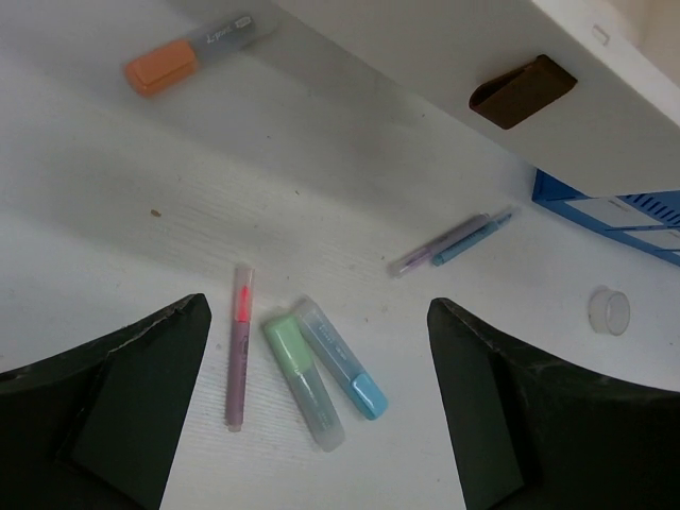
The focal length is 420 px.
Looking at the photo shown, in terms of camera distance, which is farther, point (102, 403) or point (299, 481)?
point (299, 481)

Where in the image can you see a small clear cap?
(610,311)

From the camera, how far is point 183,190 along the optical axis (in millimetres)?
295

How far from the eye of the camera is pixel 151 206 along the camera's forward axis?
286 mm

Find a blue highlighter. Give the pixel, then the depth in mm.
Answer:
(342, 361), 336 mm

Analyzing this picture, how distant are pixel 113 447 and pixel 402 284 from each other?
0.306 m

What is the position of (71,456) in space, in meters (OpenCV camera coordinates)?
(-0.047, 0.036, 0.075)

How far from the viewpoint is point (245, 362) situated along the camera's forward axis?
30.8 centimetres

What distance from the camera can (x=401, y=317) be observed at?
14.69 inches

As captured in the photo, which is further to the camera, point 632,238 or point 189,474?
point 632,238

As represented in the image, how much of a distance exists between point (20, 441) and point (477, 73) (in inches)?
7.20

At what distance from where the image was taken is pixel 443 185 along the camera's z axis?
393mm

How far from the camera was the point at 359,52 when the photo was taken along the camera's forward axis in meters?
0.182

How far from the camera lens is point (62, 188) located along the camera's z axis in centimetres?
26.4

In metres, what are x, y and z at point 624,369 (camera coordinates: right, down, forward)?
(0.364, 0.137, 0.513)

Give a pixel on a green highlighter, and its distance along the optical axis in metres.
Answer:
[300, 377], 0.318 metres

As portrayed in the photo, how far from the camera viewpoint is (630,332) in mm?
520

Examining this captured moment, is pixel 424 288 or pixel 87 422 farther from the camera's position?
pixel 424 288

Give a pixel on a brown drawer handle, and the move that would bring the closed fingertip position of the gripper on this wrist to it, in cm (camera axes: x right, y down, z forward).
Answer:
(523, 90), offset (8.0, -8.2, 1.2)

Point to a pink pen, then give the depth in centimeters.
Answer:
(239, 356), 30.5 centimeters

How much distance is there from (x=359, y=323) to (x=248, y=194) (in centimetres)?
14.1

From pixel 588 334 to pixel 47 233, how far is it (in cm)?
53.9

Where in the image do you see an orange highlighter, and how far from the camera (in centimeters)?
(175, 58), 27.9 centimeters
